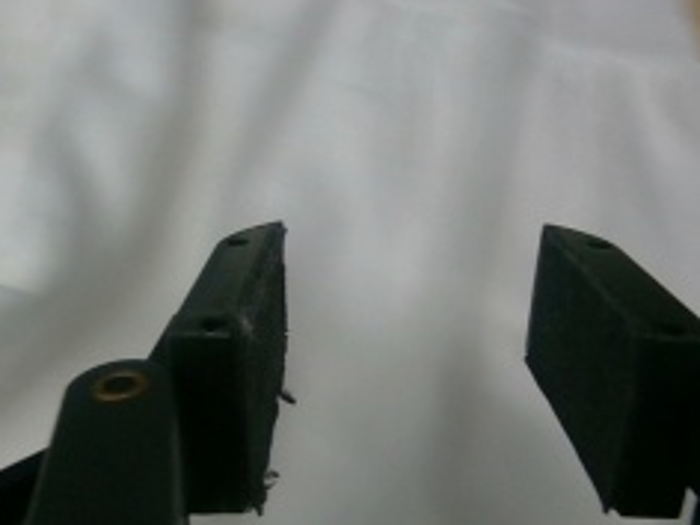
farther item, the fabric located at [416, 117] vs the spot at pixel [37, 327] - The fabric located at [416, 117]
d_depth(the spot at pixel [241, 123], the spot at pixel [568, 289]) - 16cm
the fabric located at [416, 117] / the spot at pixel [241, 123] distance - 7cm
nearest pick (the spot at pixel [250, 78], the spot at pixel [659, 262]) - The spot at pixel [659, 262]
